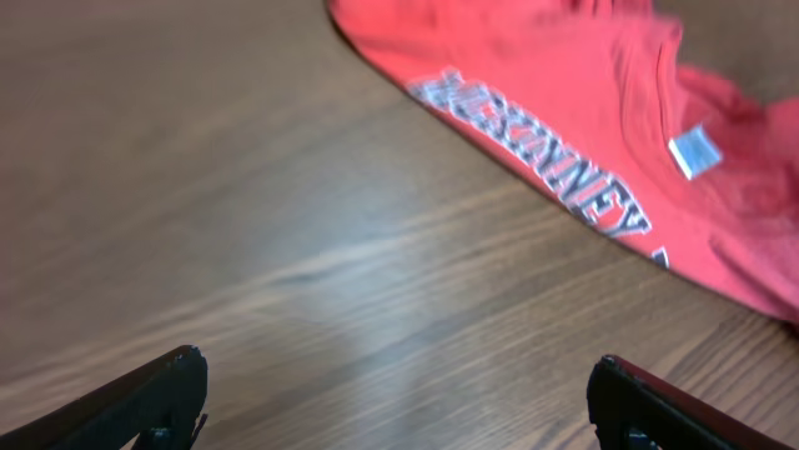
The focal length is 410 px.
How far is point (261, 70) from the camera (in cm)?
29.8
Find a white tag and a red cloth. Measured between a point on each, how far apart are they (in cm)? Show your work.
White tag: pixel (694, 150), depth ≈ 32.6 cm
Red cloth: pixel (551, 75), depth ≈ 34.1 cm
Offset across the image ≈ 12.9 cm
Depth offset = 34.1 − 32.6 = 1.5 cm
Total distance = √(offset across the image² + depth offset²) = √(12.9² + 1.5²) = 13.0 cm
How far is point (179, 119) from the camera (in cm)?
27.7
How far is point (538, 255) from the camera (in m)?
0.296
